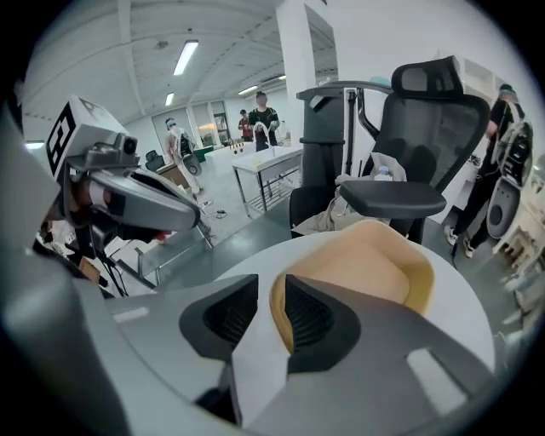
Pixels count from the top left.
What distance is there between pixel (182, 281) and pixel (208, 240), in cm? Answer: 42.9
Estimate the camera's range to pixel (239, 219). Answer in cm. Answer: 179.0
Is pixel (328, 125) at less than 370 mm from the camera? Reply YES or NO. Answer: NO.
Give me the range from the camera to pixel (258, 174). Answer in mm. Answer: 1082
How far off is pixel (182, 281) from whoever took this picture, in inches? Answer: 35.5
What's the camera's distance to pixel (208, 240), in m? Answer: 1.095
